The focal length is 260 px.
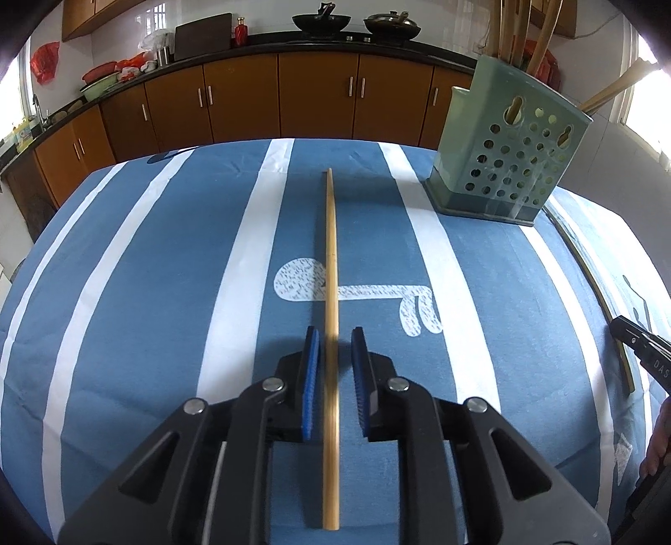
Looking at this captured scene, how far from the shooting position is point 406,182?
0.238 meters

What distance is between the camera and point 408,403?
6.8 cm

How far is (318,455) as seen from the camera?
0.094 metres

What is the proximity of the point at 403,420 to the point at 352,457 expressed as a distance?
0.167 feet

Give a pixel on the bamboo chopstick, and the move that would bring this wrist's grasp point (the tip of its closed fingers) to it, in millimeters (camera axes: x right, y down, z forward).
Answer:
(330,294), offset (-2, -24, 9)

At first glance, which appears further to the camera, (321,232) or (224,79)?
(224,79)

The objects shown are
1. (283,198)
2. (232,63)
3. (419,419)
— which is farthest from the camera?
(232,63)

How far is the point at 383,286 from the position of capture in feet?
0.512

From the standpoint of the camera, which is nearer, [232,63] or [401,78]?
[232,63]

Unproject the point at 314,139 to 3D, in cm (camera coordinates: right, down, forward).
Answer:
(-2.5, -16.7, 28.9)

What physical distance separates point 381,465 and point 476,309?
11.1cm

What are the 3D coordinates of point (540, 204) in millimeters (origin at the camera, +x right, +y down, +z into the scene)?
(215, -72, 198)

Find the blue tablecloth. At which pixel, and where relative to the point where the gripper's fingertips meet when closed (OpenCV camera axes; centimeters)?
(168, 294), offset (-10.7, -2.2, 1.0)

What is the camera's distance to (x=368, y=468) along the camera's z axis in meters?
0.090

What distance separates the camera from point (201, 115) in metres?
1.032

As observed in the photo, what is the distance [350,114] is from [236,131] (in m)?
0.608

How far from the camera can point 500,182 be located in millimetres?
182

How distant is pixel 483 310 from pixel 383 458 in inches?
4.36

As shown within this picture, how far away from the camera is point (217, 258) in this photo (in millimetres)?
162
